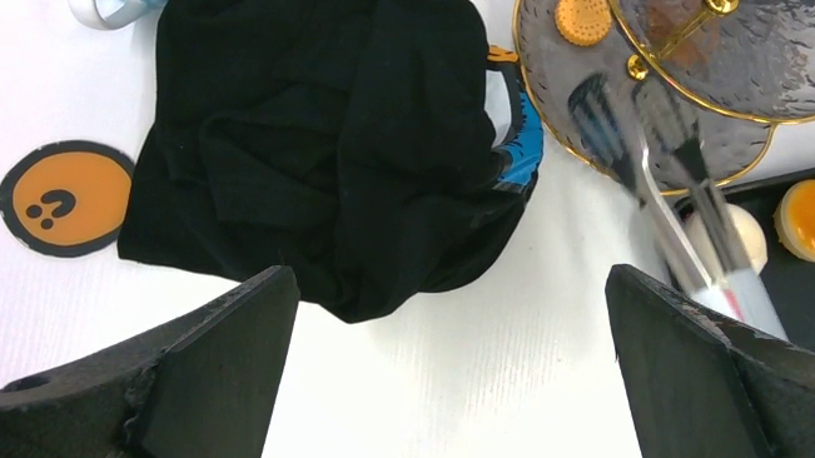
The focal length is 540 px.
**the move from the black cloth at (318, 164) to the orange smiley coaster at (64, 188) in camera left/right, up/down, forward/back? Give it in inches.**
left 7.2, down 0.6, forward 0.7

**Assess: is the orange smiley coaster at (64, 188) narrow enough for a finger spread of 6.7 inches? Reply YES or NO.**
YES

